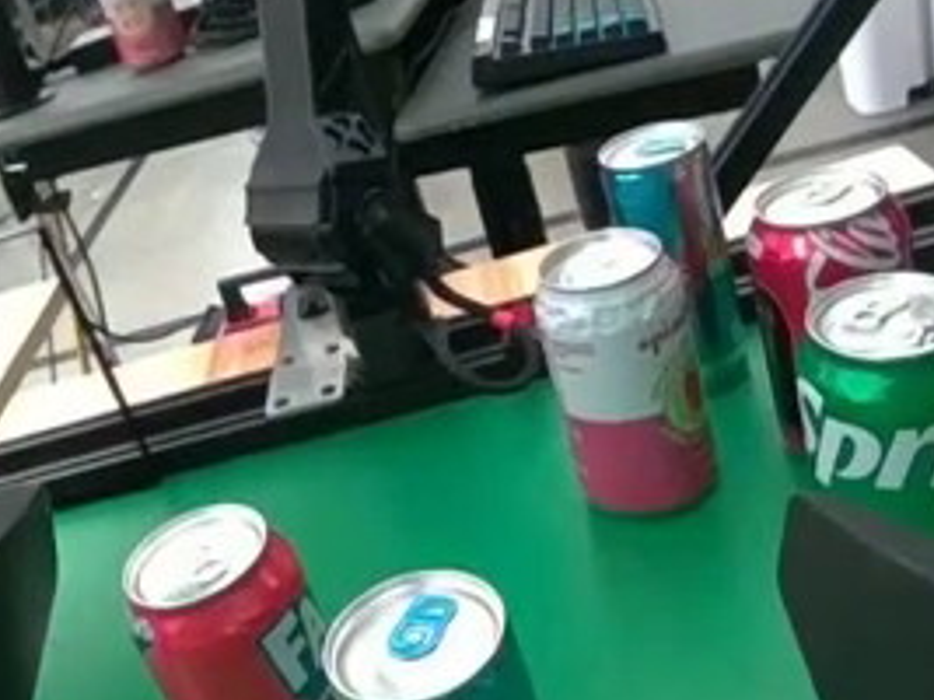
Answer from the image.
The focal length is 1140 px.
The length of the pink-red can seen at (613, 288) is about 132 millimetres.
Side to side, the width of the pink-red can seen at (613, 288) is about 62 millimetres.
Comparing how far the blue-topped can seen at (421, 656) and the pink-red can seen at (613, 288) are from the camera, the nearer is the blue-topped can.
